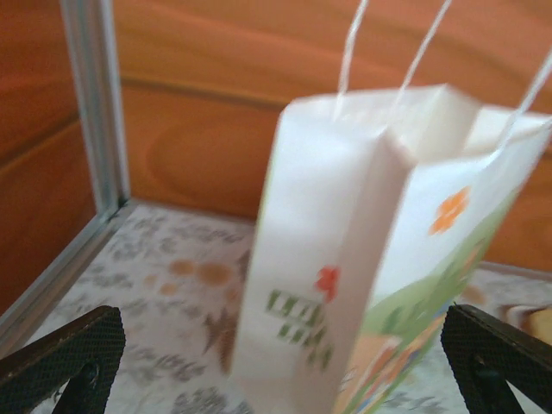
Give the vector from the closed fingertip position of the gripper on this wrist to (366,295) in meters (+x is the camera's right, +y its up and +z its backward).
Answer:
(0.043, -0.012, -0.072)

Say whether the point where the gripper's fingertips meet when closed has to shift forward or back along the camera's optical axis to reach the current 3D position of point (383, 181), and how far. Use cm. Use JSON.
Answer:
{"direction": "forward", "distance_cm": 5.9}

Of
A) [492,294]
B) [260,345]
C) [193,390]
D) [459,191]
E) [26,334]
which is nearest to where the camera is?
[459,191]

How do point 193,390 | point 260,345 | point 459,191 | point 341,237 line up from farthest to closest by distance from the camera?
point 193,390
point 260,345
point 341,237
point 459,191

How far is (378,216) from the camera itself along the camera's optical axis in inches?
6.23

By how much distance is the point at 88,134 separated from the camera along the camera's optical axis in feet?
1.558

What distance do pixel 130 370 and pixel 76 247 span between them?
0.768ft

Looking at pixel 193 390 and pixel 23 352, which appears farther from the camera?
pixel 193 390

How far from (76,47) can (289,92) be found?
0.272 metres

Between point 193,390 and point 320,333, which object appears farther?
point 193,390

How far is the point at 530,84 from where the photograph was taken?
423mm

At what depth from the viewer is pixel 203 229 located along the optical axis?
49.4 centimetres

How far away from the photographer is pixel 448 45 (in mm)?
407

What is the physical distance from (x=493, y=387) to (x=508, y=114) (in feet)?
0.787

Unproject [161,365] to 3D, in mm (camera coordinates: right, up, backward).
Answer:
(-110, -153, -320)

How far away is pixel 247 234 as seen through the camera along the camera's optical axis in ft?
1.650

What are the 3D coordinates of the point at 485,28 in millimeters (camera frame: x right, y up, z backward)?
(247, 210, -394)

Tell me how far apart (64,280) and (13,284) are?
0.056 metres

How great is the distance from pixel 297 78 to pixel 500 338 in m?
0.421

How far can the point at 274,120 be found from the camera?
0.477 m

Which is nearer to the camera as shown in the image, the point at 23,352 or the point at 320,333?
the point at 23,352

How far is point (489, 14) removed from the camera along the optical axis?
386 millimetres

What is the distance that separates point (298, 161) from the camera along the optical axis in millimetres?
185

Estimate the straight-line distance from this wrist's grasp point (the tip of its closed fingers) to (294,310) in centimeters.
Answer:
15.4

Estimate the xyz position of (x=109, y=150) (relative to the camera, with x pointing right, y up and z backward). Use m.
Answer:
(-0.253, 0.084, -0.506)

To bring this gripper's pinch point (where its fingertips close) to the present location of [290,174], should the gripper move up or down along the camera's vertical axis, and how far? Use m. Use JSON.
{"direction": "up", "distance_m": 0.051}

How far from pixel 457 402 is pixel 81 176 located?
545 mm
